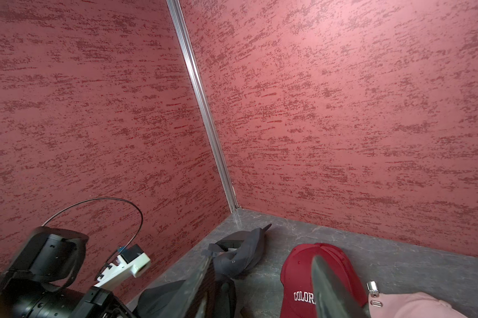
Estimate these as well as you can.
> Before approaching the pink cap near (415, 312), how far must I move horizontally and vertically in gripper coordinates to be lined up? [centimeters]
26.2 to the right, 27.0 down
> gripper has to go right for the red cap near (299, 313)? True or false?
True.
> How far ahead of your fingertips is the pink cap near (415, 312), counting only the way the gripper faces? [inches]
4.6
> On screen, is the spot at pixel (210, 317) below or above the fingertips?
Below.
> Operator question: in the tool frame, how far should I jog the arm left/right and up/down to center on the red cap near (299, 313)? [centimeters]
7.8 to the right, 35.9 down
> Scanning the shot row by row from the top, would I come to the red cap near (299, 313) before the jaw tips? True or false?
False.
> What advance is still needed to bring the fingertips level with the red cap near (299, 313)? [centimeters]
15.9
